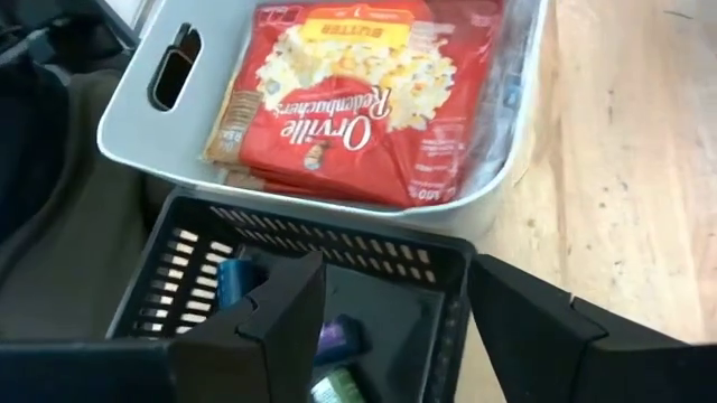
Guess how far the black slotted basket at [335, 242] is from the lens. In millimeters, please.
Approximately 167 millimeters
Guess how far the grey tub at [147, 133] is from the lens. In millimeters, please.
Approximately 197 millimeters
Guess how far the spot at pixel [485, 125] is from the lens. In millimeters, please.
Approximately 146 millimeters
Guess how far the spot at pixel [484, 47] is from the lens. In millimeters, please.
Approximately 157 millimeters
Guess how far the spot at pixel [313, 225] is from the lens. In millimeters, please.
Approximately 157 millimeters
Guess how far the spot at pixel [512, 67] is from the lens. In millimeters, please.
Approximately 143 millimeters
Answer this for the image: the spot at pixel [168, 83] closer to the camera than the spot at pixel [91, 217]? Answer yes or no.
Yes
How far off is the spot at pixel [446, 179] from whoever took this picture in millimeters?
Approximately 151 millimeters
